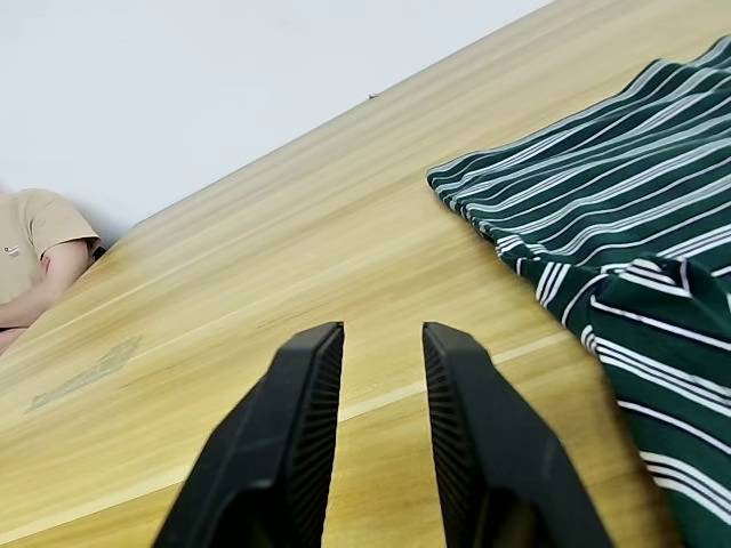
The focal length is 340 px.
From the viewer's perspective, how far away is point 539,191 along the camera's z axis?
24.0 cm

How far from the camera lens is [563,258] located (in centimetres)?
18.6

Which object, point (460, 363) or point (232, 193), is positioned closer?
point (460, 363)

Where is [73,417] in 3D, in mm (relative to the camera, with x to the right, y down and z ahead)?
(-247, 100, 286)

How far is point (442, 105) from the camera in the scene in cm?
47.4

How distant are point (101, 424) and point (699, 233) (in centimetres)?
39.5

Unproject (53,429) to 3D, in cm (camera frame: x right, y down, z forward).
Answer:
(-26.4, 11.1, 28.4)

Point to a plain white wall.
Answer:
(227, 70)

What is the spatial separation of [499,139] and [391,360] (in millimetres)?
256

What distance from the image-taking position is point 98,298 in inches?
19.67

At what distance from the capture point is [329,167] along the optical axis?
49.5 cm

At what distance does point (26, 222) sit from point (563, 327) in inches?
41.69

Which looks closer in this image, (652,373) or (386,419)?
(652,373)

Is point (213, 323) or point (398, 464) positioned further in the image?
point (213, 323)

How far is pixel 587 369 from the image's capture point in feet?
0.48

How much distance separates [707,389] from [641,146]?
18.7 centimetres

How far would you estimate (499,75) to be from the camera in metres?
0.46

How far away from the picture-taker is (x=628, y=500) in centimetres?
11.7
